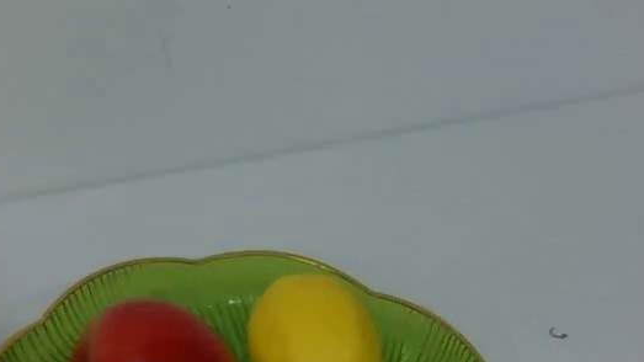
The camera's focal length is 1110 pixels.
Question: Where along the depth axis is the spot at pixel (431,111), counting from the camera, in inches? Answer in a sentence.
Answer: The spot at pixel (431,111) sits about 31.9 in away.

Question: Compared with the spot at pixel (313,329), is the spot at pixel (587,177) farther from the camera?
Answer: Yes

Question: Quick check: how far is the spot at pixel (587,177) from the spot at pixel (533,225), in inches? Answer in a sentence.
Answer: I'd say 3.1 in.

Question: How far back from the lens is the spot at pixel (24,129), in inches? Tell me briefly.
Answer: Depth: 25.9 in.

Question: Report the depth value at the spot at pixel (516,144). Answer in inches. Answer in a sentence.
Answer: The depth is 32.2 in.

